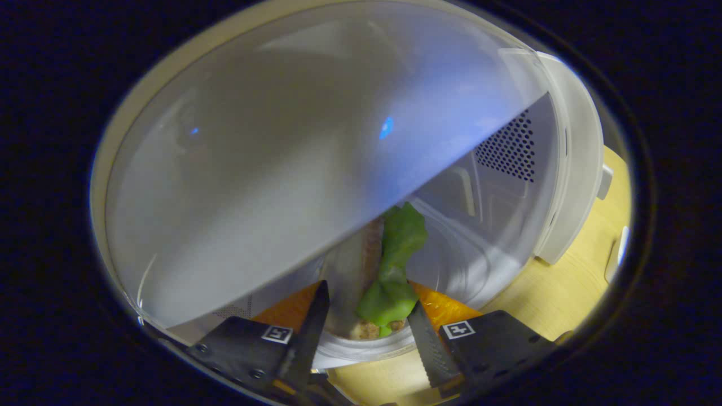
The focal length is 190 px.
Question: Camera distance of the point at (475, 182)?
Answer: 13.7 cm

Question: 40 cm — is the point at (436, 184) closer than that to the camera? (Y/N)
Answer: Y

Question: How far into the scene is the point at (445, 261), counting from the camera?
Answer: 17.0 cm

Question: Checking: how far is the point at (391, 303) from my camera right now?
Answer: 9.8 cm

Question: Depth reading at the point at (371, 314)?
Answer: 9.6 cm

Question: Determine whether the point at (438, 291) or the point at (308, 323) is closer to the camera.
Answer: The point at (308, 323)

